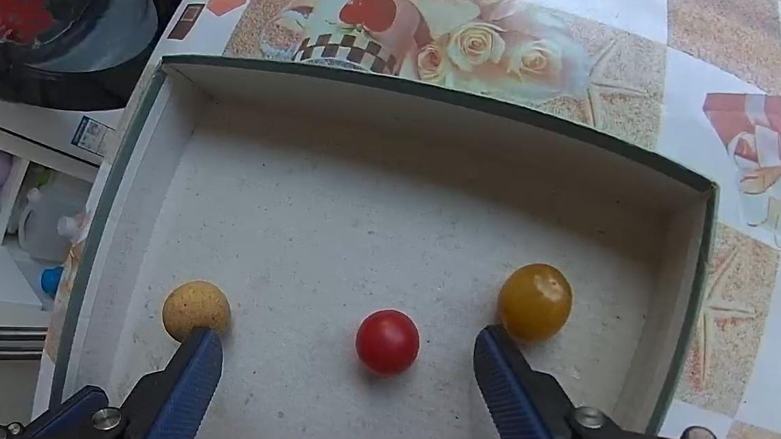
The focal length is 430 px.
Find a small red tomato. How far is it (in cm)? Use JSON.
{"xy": [385, 336], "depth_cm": 12.4}
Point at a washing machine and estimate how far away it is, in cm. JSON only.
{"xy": [47, 21], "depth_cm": 41.2}
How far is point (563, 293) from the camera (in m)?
0.109
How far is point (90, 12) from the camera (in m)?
0.619
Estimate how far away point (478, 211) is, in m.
0.137
